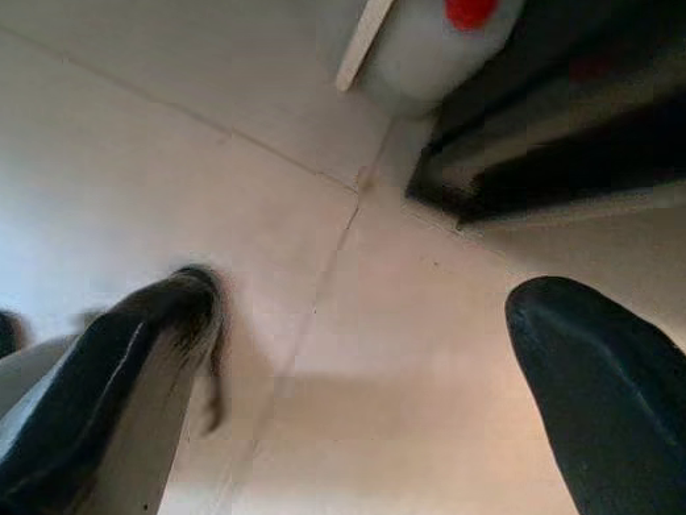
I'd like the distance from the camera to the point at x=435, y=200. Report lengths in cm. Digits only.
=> 67.0
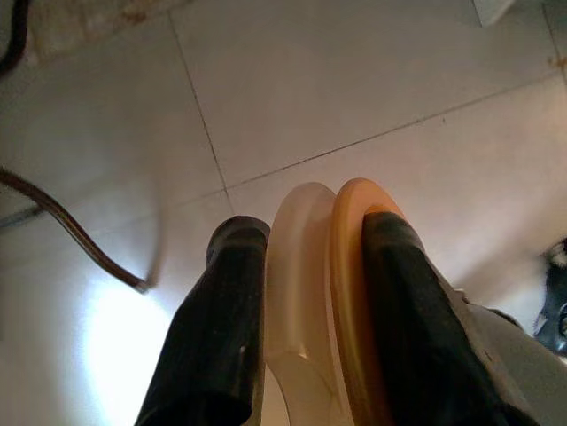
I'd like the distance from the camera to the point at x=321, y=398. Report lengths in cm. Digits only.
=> 7.2
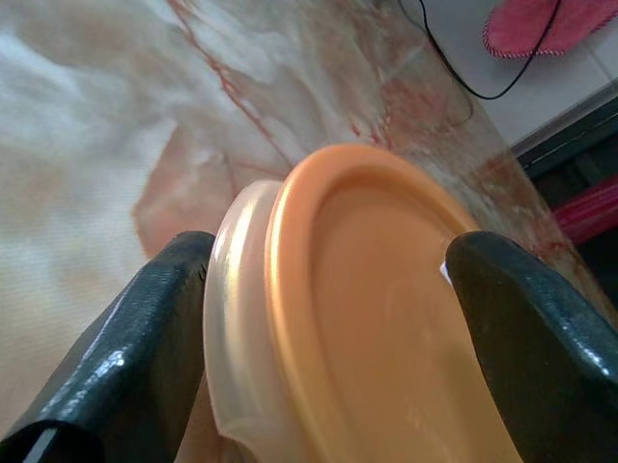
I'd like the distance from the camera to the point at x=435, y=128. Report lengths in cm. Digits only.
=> 39.6
